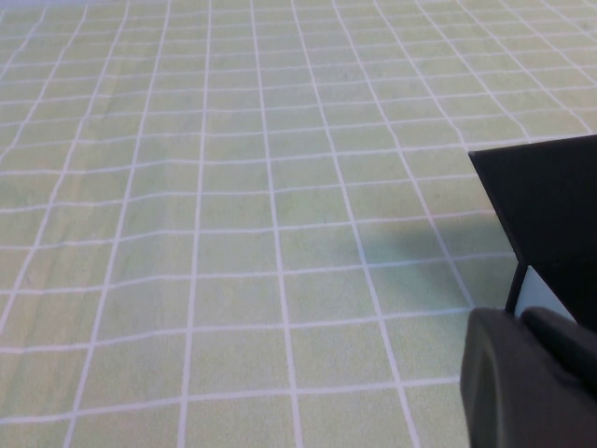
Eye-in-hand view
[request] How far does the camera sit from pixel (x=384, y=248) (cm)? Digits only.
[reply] 33.8
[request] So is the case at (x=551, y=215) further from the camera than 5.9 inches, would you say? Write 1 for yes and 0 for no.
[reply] 1
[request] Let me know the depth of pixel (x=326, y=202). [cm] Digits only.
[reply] 37.7
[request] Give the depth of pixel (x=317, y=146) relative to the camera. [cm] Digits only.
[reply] 43.2
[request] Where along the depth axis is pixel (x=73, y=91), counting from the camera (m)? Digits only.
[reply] 0.528
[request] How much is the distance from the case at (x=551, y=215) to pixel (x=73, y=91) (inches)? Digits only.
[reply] 17.1
